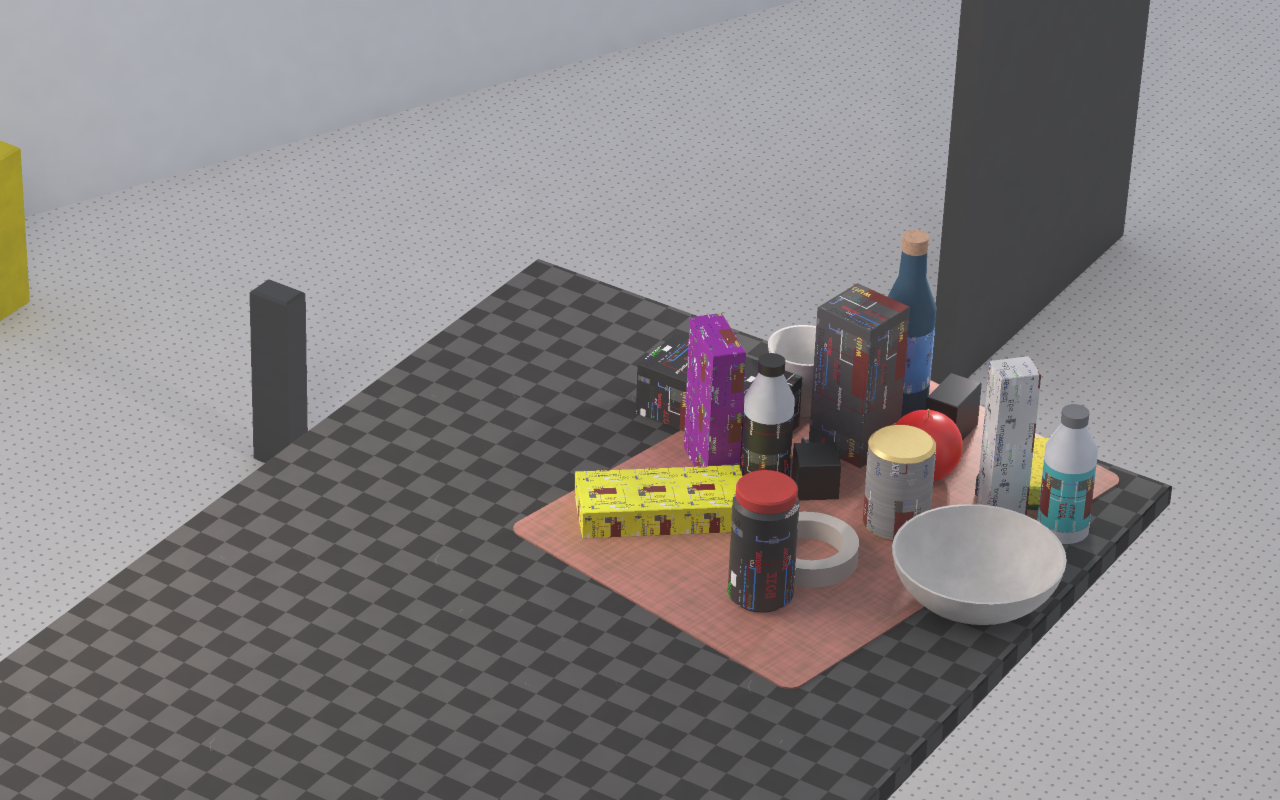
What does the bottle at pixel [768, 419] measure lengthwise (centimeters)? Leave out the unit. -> 13
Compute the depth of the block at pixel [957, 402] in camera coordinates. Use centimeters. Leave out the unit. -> 447
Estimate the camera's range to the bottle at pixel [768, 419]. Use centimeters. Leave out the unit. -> 434
